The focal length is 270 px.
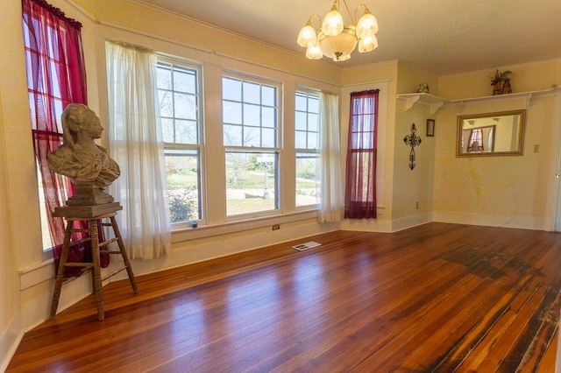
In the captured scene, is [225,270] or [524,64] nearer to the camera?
[225,270]

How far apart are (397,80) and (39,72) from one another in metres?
4.26

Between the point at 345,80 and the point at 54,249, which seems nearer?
the point at 54,249

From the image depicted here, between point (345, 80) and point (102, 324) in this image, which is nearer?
point (102, 324)

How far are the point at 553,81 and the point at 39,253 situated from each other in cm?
677

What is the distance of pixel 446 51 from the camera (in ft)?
12.5

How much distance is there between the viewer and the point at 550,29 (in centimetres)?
320

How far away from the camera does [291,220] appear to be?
397 centimetres

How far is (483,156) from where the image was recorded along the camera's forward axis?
4828mm

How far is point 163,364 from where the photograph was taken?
1.51 metres

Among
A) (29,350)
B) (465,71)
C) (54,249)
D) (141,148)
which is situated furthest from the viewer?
(465,71)

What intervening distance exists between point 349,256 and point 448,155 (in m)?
3.27

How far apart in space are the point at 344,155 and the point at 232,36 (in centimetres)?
243

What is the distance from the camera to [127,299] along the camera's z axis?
2.26 meters

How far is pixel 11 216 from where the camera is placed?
1.73 meters

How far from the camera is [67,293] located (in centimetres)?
213

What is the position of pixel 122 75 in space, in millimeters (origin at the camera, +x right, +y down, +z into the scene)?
(-1452, -1017, 2479)

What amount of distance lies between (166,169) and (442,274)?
303 cm

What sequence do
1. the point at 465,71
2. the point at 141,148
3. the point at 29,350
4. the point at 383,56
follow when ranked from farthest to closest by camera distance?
the point at 465,71, the point at 383,56, the point at 141,148, the point at 29,350

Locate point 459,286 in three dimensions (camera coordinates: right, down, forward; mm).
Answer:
(1623, 909, 2445)

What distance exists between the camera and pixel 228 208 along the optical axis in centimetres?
339

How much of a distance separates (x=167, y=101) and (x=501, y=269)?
3940 mm

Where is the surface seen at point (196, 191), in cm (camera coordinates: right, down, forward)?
(-97, 6, 313)
